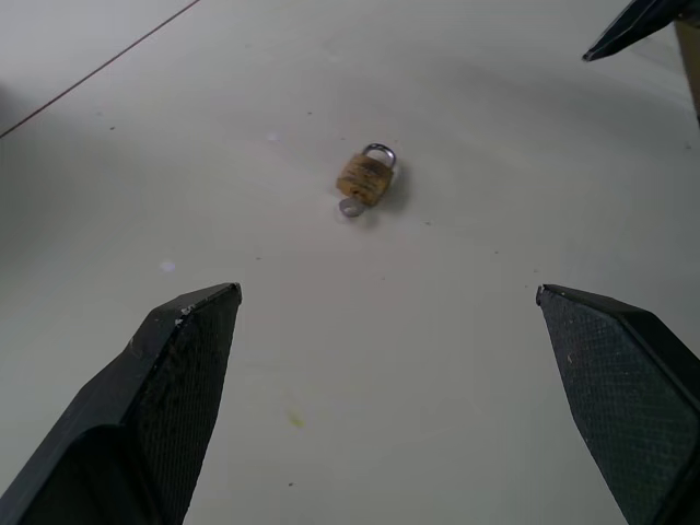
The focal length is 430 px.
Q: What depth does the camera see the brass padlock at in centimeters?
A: 22.1 cm.
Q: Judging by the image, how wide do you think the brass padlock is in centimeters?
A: 2.5 cm.
